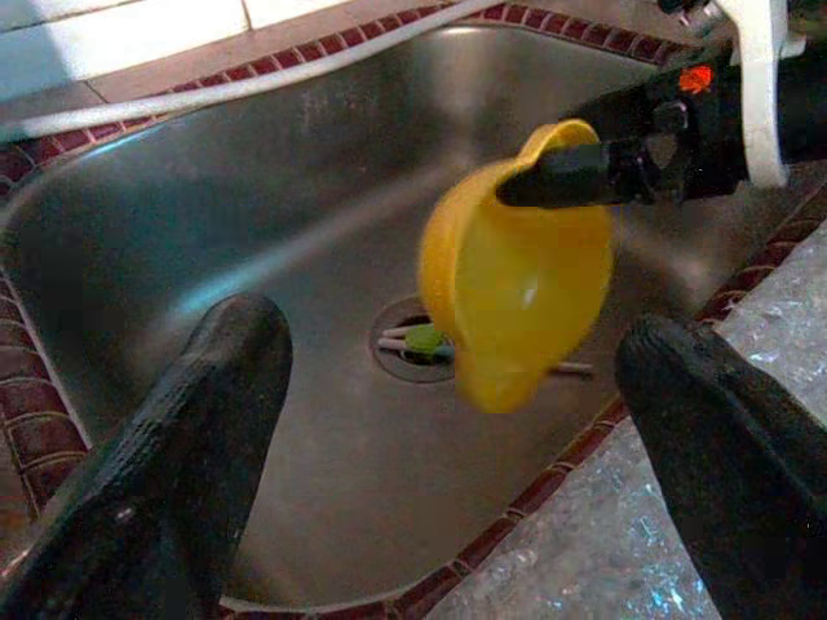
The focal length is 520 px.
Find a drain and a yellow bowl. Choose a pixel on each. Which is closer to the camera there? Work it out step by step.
Drain: pixel (408, 367), depth ≈ 37.3 cm
Yellow bowl: pixel (514, 278), depth ≈ 27.5 cm
Compare the depths: 27.5 < 37.3
Closer: yellow bowl
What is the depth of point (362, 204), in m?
0.467
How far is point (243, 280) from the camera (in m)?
0.413
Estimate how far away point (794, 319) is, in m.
0.145
